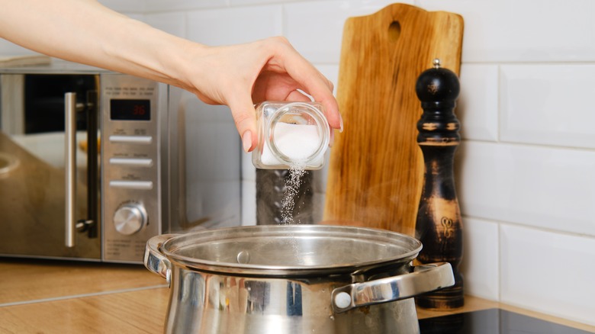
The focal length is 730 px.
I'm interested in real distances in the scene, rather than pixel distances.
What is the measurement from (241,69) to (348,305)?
12.2 inches

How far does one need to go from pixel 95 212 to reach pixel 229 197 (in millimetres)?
274

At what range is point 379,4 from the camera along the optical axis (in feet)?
3.84

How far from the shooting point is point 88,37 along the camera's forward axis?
902 mm

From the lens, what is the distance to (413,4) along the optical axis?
1.11 meters

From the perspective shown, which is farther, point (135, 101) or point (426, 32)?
point (135, 101)

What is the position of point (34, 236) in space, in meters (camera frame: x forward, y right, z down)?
(1.30, -0.47, 0.12)

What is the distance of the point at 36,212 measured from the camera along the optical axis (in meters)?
1.29

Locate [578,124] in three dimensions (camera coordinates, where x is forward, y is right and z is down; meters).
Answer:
(0.91, 0.35, -0.05)

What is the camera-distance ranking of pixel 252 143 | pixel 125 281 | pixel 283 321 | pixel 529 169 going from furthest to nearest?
pixel 125 281 > pixel 529 169 > pixel 252 143 > pixel 283 321

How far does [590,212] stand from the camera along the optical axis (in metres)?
0.90

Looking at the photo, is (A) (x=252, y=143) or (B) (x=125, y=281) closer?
(A) (x=252, y=143)

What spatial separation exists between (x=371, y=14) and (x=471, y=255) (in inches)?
15.7

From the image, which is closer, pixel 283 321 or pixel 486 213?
pixel 283 321

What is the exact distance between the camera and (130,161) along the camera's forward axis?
49.5 inches

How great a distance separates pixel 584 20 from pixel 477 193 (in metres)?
0.28

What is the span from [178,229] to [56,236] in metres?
0.22

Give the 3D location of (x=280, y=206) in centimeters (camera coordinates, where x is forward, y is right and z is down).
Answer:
(120, -3, 6)

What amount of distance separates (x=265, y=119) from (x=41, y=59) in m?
0.77

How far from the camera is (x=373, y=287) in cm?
58

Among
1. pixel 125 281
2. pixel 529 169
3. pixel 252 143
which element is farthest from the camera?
pixel 125 281

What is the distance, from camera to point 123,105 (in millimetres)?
1259

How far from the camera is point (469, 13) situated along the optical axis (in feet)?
3.36
